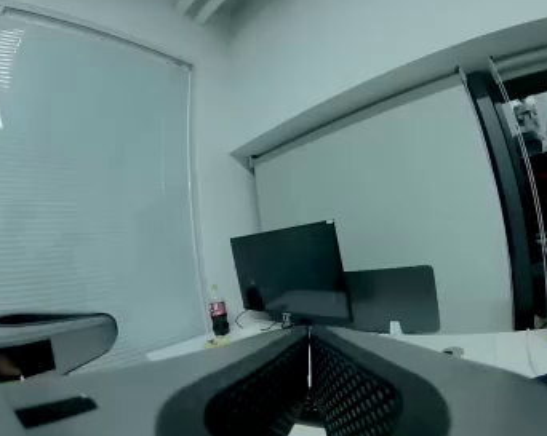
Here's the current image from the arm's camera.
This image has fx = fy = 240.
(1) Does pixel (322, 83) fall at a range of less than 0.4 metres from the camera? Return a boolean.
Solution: False
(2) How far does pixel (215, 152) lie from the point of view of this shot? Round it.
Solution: 1.6 metres.
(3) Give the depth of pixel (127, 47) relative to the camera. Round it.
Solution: 1.3 metres.
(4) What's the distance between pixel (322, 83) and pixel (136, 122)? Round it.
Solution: 1.0 metres.
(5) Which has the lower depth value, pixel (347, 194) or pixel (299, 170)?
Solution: Pixel (347, 194).
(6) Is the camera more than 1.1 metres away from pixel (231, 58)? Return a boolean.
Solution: True
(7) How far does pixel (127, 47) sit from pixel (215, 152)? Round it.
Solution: 0.9 metres.
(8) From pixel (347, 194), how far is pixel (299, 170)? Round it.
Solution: 0.3 metres.
